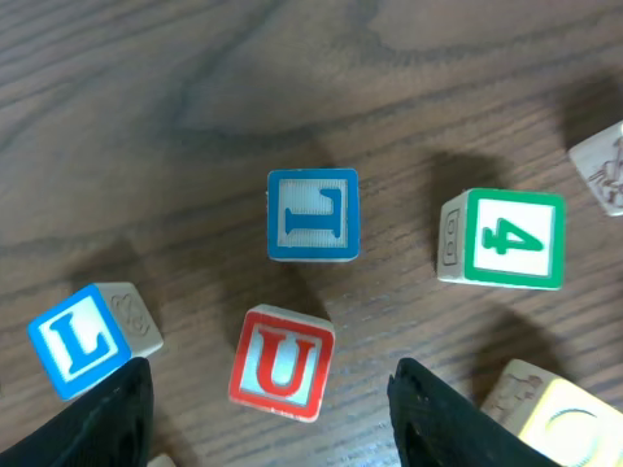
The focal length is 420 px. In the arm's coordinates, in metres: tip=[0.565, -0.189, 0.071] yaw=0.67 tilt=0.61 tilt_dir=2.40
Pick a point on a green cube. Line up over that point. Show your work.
Green cube: pixel (502, 225)
Spot straight below the gripper: (278, 357)
Error right in the image ≈ 0.071 m
Error up in the image ≈ 0.042 m
Image right, in the arm's axes = (cos(yaw), sin(yaw)) = (cos(0.67), sin(0.67)) = (0.784, 0.621)
Image up, in the arm's axes = (-sin(yaw), cos(yaw)) = (-0.621, 0.784)
Move = error right * image right + error up * image up = 0.071 * (0.784, 0.621) + 0.042 * (-0.621, 0.784) = (0.030, 0.077) m
Goal = tip + move = (0.565, -0.189) + (0.030, 0.077) = (0.595, -0.112) m
Distance to move = sqrt(0.030^2 + 0.077^2) = 0.083 m
Already lined up (within 0.02 m)? 0.083 >= 0.02, so no
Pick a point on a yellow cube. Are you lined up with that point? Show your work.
Yellow cube: pixel (571, 427)
Spot straight below the gripper: (278, 357)
Error right in the image ≈ 0.088 m
Error up in the image ≈ -0.018 m
Image right, in the arm's axes = (cos(yaw), sin(yaw)) = (cos(0.67), sin(0.67)) = (0.784, 0.621)
Image up, in the arm's axes = (-sin(yaw), cos(yaw)) = (-0.621, 0.784)
Move = error right * image right + error up * image up = 0.088 * (0.784, 0.621) + (-0.018) * (-0.621, 0.784) = (0.080, 0.041) m
Goal = tip + move = (0.565, -0.189) + (0.080, 0.041) = (0.645, -0.148) m
Distance to move = sqrt(0.080^2 + 0.041^2) = 0.090 m
Lined up (within 0.02 m)? 0.090 >= 0.02, so no
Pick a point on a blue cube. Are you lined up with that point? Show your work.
Blue cube: pixel (312, 193)
Spot straight below the gripper: (278, 357)
Error right in the image ≈ 0.010 m
Error up in the image ≈ 0.053 m
Image right, in the arm's axes = (cos(yaw), sin(yaw)) = (cos(0.67), sin(0.67)) = (0.784, 0.621)
Image up, in the arm's axes = (-sin(yaw), cos(yaw)) = (-0.621, 0.784)
Move = error right * image right + error up * image up = 0.010 * (0.784, 0.621) + 0.053 * (-0.621, 0.784) = (-0.025, 0.048) m
Goal = tip + move = (0.565, -0.189) + (-0.025, 0.048) = (0.540, -0.141) m
Distance to move = sqrt((-0.025)^2 + 0.048^2) = 0.054 m
Lined up (within 0.02 m)? 0.054 >= 0.02, so no
